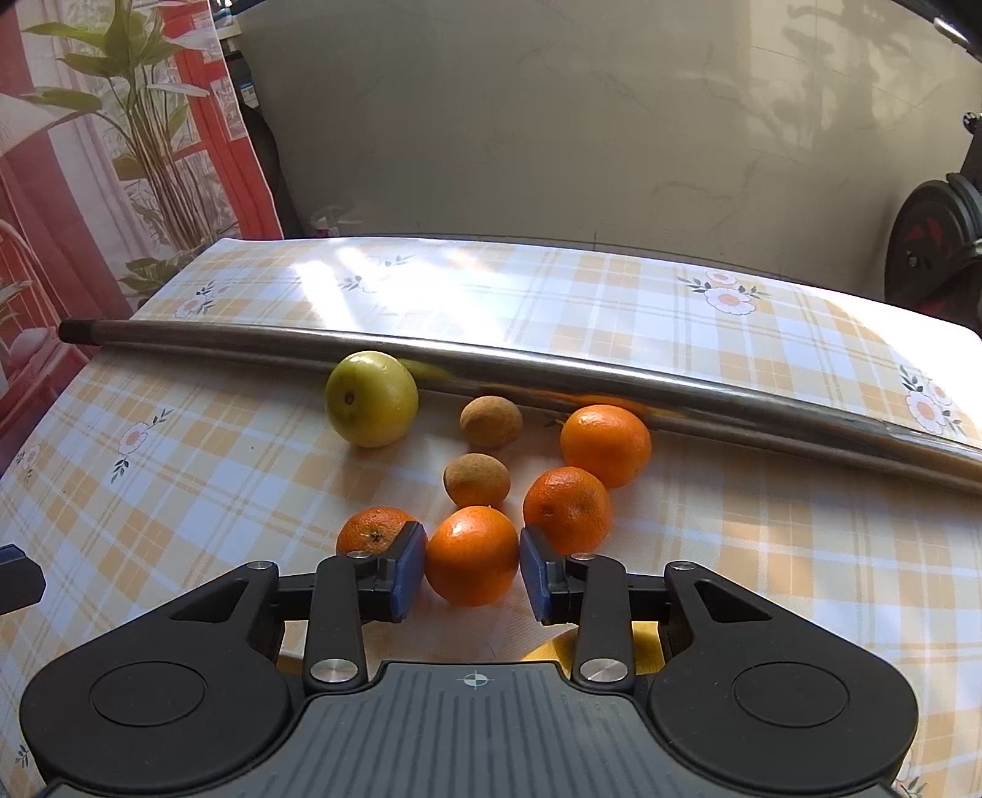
**Question:** check: width of the green round fruit < 3.3 cm? Answer yes or no.
**Answer:** No.

**Question:** Determine the distance from the green round fruit at pixel (369,391) to the long metal rod at pixel (690,406).
**Answer:** Around 16.3 cm.

